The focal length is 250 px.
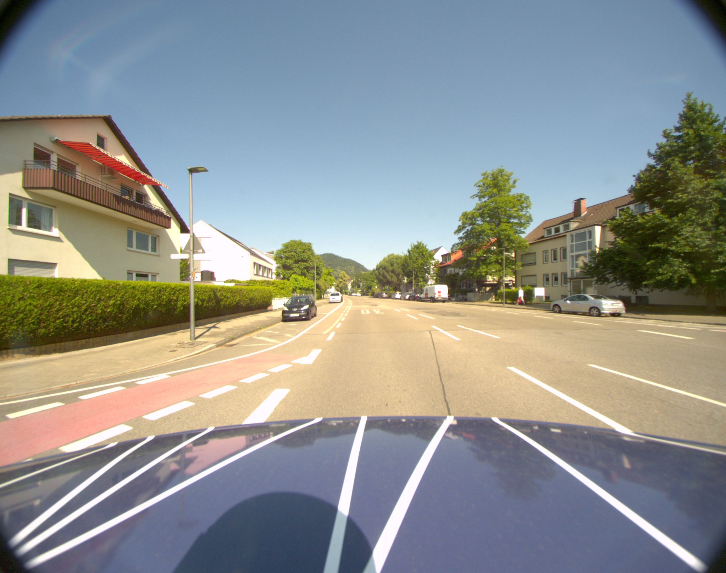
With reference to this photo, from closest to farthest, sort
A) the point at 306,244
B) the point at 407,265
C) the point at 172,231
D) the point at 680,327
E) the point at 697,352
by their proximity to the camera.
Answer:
the point at 697,352 < the point at 680,327 < the point at 172,231 < the point at 306,244 < the point at 407,265

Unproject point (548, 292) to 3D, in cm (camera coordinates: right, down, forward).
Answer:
(2184, 39, 3033)

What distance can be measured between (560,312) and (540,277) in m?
16.5

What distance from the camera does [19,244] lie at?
11.1 metres

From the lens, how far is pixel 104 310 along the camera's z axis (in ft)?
23.4

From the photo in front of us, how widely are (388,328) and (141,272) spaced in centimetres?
1735

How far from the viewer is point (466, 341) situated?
829cm

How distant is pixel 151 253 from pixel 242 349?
15795 millimetres

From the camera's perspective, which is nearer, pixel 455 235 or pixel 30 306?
pixel 30 306

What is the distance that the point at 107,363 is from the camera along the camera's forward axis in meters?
6.40

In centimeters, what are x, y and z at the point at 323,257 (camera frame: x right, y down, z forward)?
(-788, -601, 4868)

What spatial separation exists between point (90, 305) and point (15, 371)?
6.03 feet

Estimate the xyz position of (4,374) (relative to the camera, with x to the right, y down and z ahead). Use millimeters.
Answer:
(-7672, 1808, 5431)

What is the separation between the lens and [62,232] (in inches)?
497

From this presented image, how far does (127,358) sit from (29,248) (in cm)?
1039

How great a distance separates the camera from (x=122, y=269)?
1583 centimetres

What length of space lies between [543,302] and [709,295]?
15.5m

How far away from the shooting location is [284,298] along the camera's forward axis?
28862 millimetres

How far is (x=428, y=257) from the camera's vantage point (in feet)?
170

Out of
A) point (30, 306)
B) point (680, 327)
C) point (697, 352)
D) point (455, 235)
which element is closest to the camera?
point (30, 306)

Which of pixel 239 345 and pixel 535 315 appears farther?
pixel 535 315

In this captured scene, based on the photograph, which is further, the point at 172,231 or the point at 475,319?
the point at 172,231

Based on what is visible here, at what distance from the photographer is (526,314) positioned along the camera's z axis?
59.0ft
